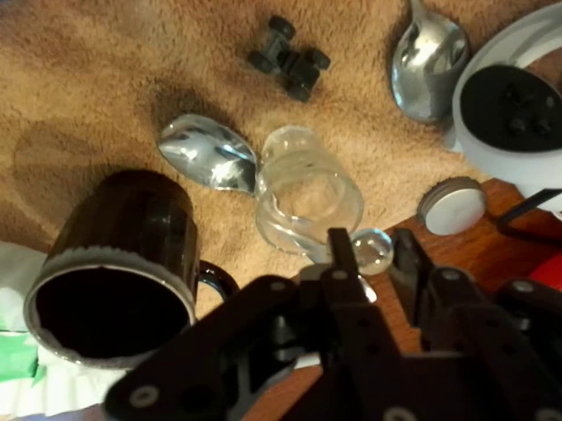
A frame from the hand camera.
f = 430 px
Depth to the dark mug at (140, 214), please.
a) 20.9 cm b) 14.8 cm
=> a) 20.9 cm
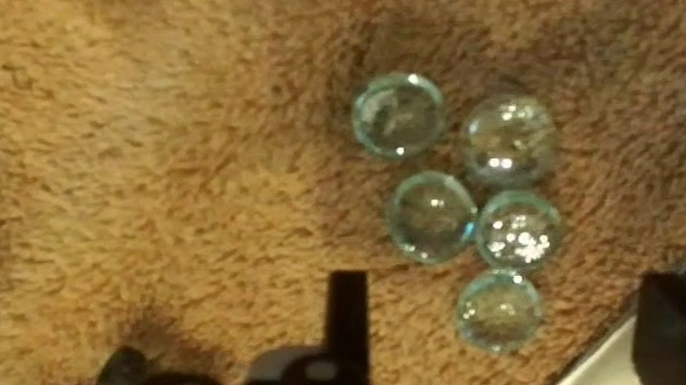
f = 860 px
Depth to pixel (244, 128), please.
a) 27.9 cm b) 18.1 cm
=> b) 18.1 cm
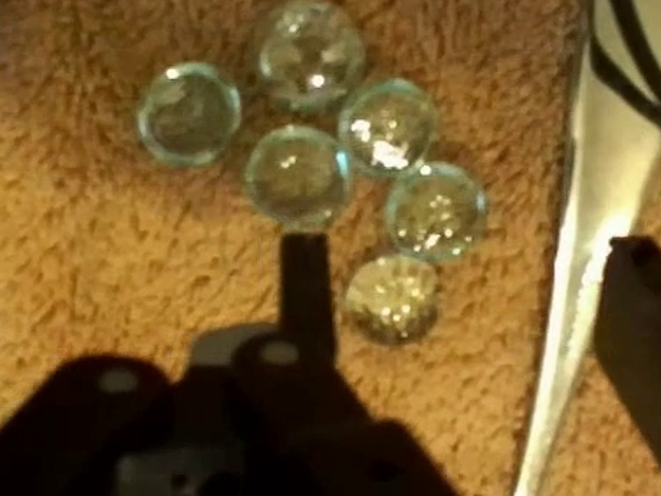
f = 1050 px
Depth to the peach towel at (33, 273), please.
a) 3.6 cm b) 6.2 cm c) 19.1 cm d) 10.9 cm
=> c) 19.1 cm
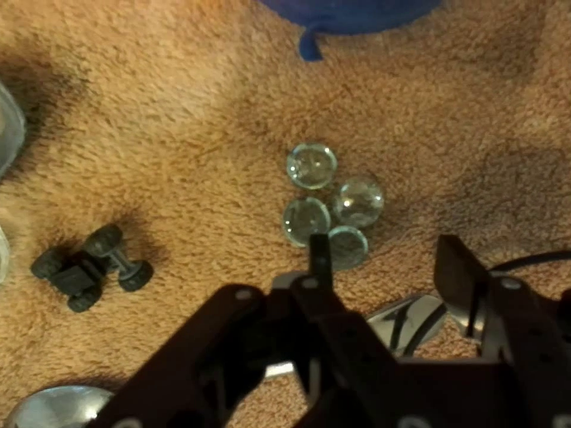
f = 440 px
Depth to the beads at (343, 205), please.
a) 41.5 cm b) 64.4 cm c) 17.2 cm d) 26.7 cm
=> c) 17.2 cm
